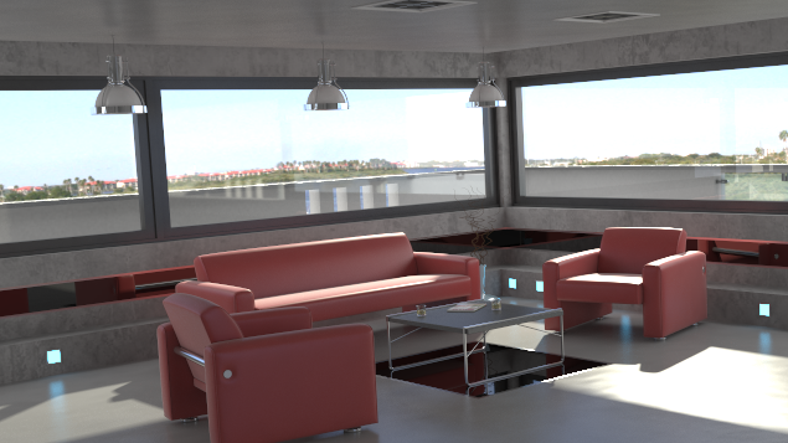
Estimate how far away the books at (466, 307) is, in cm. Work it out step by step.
Edge pixels: (447, 309), (486, 305)
Actual size ≈ 31.8 cm
Apparent size = √((486 - 447)² + (309 - 305)²) = 39 px
Focal length ≈ 1100 px
Distance from the camera = focal length · actual size / apparent size = 1100 · 31.8 / 39 = 896.9 cm
